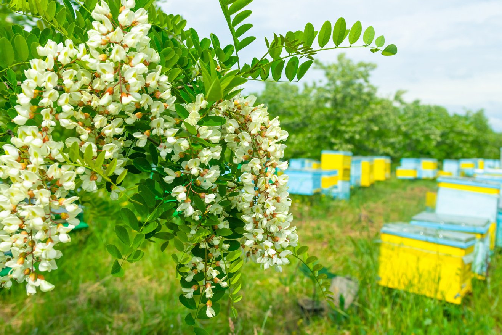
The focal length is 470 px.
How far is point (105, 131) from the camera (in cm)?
111.6
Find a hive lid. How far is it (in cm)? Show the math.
Pixel: (430, 235)
Endpoints: (383, 227), (475, 242)
Span in pixels = √((475 − 383)² + (242 − 227)²) = 93 px
Real span ≈ 49.3 cm
Depth = focal length × real span ÷ span in pixels = 470 × 49.3 ÷ 93 = 249.2 cm
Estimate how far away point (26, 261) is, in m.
1.080
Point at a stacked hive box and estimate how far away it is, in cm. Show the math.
Pixel: (426, 261)
Endpoints: (380, 248), (471, 272)
Span in pixels = √((471 − 380)² + (272 − 248)²) = 94 px
Real span ≈ 49.3 cm
Depth = focal length × real span ÷ span in pixels = 470 × 49.3 ÷ 94 = 246.5 cm
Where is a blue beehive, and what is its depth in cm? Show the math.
Pixel: (463, 227)
Endpoints: (422, 212), (489, 252)
Span in pixels = √((489 − 422)² + (252 − 212)²) = 78 px
Real span ≈ 45.7 cm
Depth = focal length × real span ÷ span in pixels = 470 × 45.7 ÷ 78 = 275.4 cm
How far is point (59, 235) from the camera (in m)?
1.064
